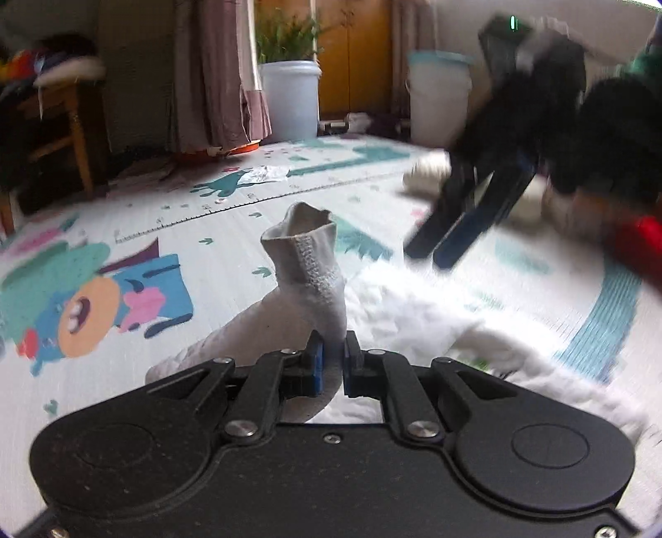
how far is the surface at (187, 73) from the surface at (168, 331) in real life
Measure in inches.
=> approx. 32.8 inches
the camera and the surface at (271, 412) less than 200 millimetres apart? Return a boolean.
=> true
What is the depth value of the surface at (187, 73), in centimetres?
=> approx. 71.9 centimetres
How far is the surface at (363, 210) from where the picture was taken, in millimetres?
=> approx. 510 millimetres
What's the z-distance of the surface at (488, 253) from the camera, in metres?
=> approx. 0.376 metres
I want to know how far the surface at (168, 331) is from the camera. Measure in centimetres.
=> approx. 26.4 centimetres
